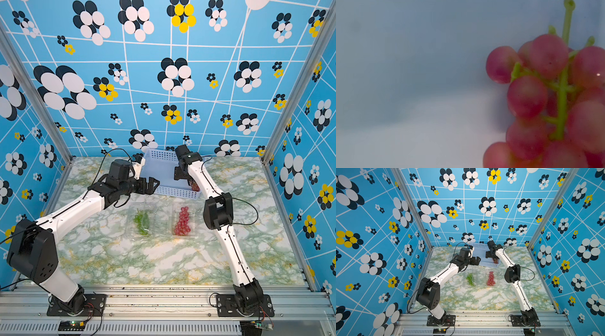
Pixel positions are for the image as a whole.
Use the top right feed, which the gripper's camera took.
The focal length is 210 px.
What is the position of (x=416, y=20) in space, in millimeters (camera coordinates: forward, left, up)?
(125, 31, 35)

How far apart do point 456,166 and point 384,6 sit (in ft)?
0.320

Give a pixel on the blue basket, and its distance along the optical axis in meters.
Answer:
(336, 12), 0.127 meters

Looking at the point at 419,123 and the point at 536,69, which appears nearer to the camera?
the point at 536,69

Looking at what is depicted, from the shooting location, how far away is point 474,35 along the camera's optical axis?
12.5cm

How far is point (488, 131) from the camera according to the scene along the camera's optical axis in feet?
0.426

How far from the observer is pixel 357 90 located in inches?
5.17

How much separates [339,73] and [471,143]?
0.087 meters

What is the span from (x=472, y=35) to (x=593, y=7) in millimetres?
73

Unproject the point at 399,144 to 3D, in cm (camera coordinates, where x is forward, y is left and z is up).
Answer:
(13.3, 4.1, -3.3)

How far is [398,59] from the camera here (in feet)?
0.421

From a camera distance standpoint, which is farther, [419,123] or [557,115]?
[419,123]

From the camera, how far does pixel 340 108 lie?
0.436 feet

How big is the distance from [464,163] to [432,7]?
0.088 m

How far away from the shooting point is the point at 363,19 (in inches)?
4.99

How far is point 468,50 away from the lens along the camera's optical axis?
12.6 centimetres

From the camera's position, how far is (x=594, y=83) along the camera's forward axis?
9.4cm
